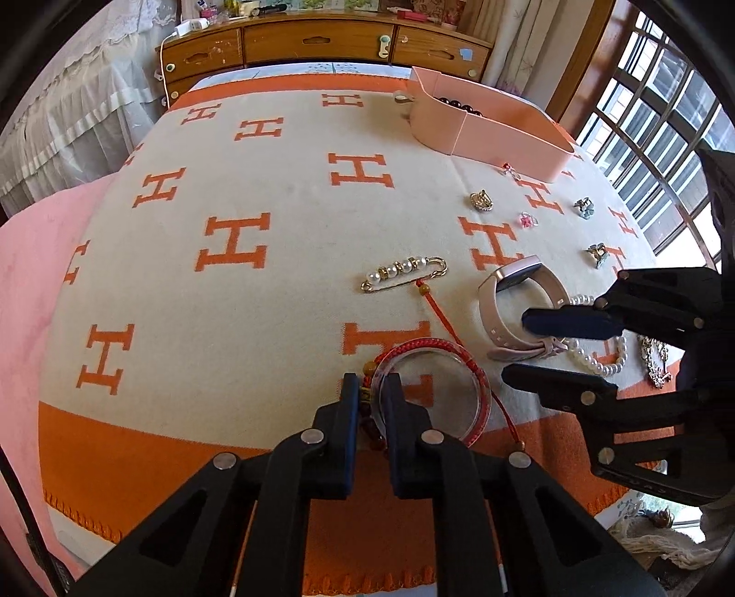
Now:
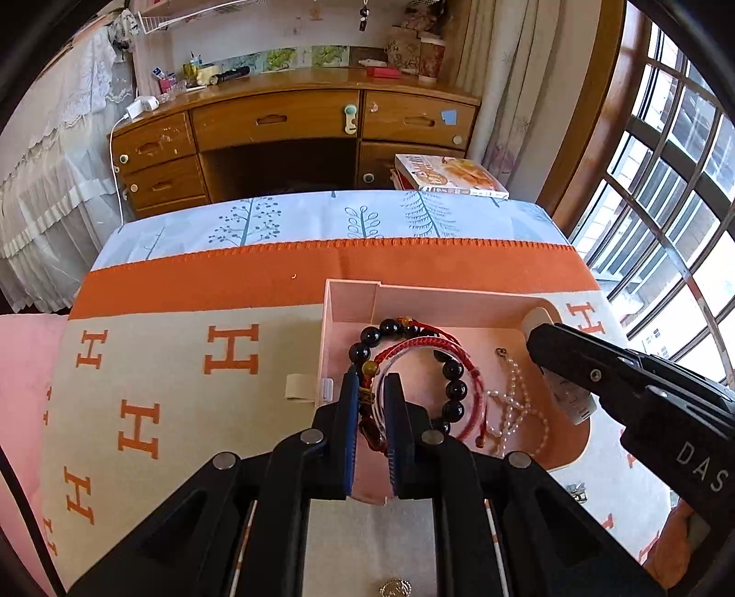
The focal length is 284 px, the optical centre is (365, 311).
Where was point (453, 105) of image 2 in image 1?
[470, 45]
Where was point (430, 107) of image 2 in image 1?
[451, 44]
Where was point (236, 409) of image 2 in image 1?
[349, 117]
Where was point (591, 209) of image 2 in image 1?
[585, 137]
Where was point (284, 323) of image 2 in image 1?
[375, 96]
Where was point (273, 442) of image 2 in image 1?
[378, 128]
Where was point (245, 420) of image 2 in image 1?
[357, 120]
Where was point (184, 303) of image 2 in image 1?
[297, 89]
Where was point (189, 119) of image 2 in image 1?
[242, 35]
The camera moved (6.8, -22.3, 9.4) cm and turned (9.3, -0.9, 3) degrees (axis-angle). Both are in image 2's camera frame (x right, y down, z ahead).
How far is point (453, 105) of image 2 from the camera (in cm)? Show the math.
In image 1: (470, 45)
Lens distortion: too large to triangulate
Depth ≈ 61.1 cm
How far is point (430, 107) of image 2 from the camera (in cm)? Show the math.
In image 1: (451, 44)
Lens distortion: too large to triangulate
Depth ≈ 62.0 cm
